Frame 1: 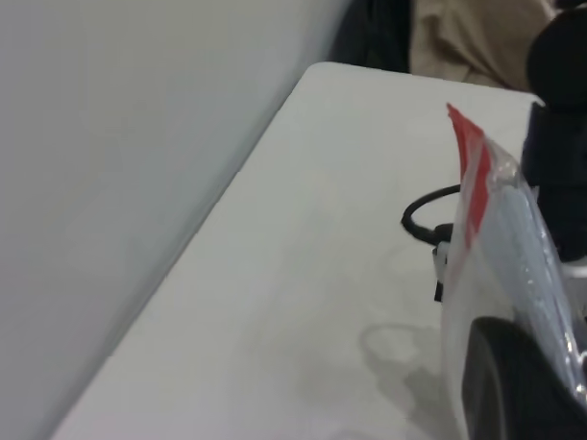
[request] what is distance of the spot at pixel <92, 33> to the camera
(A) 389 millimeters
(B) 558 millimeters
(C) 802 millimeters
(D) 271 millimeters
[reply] A
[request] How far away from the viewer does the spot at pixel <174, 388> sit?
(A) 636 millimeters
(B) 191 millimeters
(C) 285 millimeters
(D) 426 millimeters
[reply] D
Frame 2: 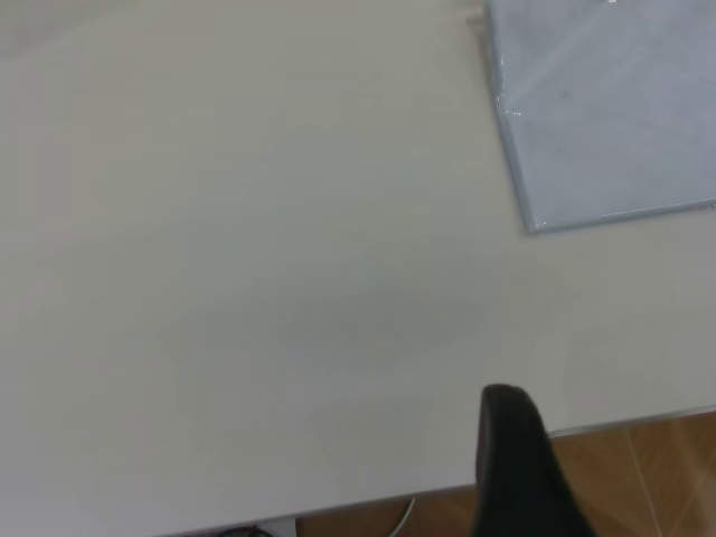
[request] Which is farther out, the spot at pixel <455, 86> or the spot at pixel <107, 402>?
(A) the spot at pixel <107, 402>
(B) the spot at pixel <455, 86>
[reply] B
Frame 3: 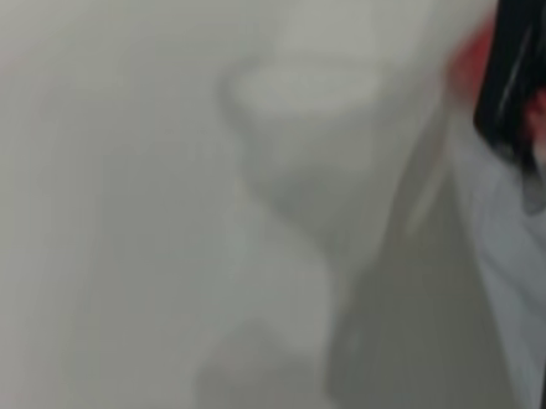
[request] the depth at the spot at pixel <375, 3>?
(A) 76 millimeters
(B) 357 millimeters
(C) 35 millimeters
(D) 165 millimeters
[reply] B
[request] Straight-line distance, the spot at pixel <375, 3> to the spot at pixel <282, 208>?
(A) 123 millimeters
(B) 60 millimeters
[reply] A
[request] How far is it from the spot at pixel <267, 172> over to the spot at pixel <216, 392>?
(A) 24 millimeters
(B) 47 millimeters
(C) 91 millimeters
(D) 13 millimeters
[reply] C
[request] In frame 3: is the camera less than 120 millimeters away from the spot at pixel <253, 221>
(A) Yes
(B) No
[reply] B
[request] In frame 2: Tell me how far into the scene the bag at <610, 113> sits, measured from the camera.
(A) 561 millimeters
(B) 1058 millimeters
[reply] A
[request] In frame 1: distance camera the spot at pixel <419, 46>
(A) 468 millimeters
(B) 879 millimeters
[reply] B
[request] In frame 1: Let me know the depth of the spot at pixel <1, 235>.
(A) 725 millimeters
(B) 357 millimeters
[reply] B
